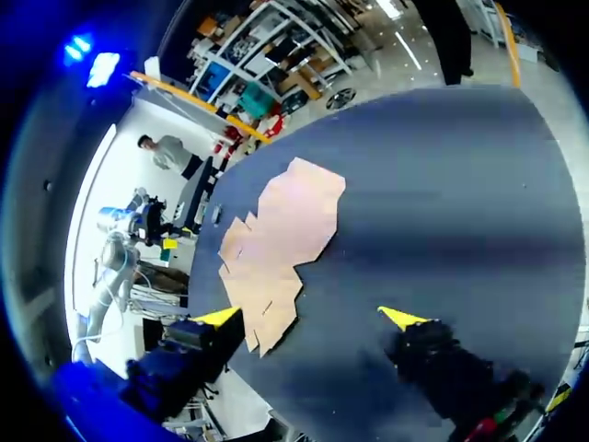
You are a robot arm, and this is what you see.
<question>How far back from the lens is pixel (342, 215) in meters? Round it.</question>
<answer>Approx. 0.31 meters</answer>
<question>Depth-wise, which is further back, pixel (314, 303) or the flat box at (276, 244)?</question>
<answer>The flat box at (276, 244)</answer>
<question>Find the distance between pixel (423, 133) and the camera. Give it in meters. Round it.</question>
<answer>Approx. 0.24 meters</answer>
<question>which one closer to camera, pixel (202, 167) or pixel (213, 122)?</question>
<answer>Pixel (202, 167)</answer>
